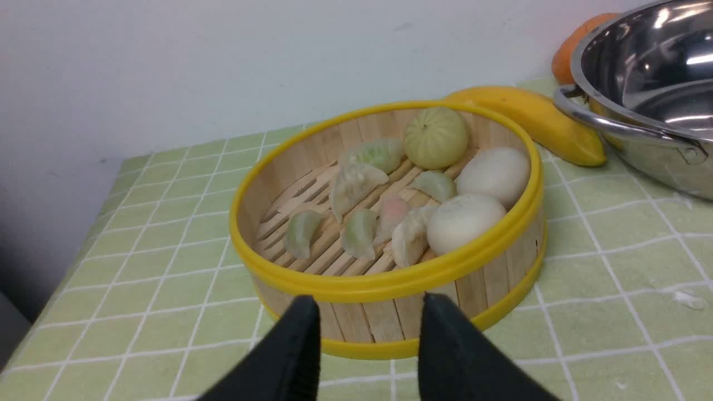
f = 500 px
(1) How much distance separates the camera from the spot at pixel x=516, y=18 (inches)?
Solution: ~20 inches
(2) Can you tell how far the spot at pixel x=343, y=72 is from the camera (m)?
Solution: ~0.55 meters
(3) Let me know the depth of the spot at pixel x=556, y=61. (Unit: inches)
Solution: ~20 inches
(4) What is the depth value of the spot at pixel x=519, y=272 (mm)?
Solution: ~302 millimeters
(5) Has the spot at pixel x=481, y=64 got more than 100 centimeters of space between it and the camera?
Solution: no
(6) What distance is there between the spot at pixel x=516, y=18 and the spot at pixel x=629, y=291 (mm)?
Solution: ~320 millimeters
